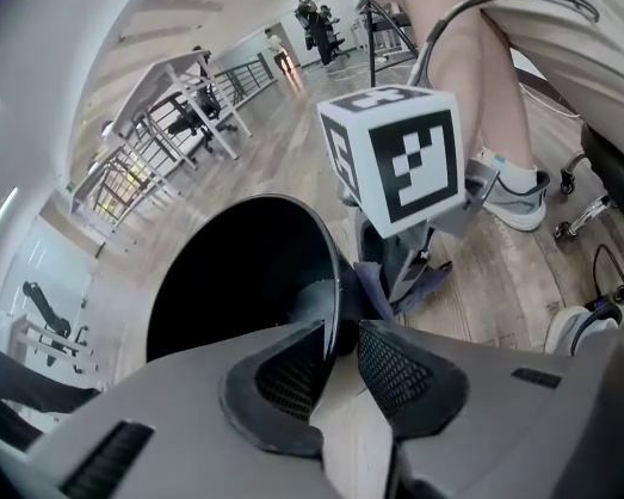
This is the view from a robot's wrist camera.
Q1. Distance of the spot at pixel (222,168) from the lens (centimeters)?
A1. That's 111.3 cm.

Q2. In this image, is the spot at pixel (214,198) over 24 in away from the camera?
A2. yes

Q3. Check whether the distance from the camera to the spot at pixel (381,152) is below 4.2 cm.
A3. no

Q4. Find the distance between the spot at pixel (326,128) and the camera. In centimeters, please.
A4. Depth: 10.5 cm.

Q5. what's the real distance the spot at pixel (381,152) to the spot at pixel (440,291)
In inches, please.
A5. Approximately 11.3 in.

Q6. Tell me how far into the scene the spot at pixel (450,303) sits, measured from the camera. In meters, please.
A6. Its depth is about 0.239 m.

